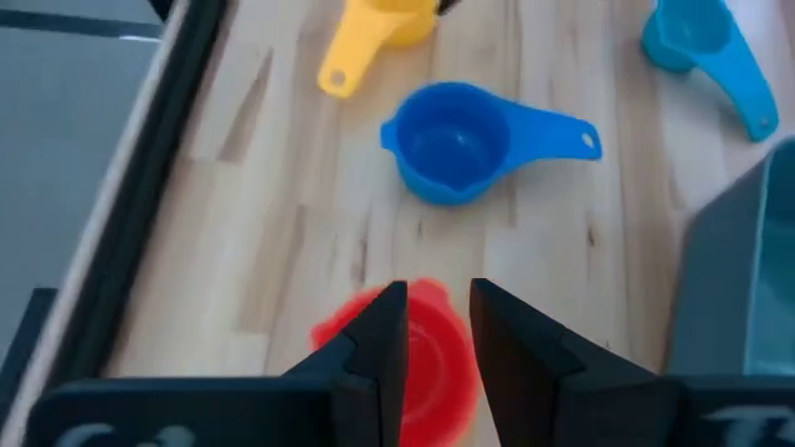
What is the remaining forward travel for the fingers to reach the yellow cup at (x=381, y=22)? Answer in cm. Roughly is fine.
23
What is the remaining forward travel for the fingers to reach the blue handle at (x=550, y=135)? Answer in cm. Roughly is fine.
16
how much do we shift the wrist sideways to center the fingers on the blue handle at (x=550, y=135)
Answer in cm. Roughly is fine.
right by 8
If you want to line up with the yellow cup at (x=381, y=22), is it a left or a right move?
left
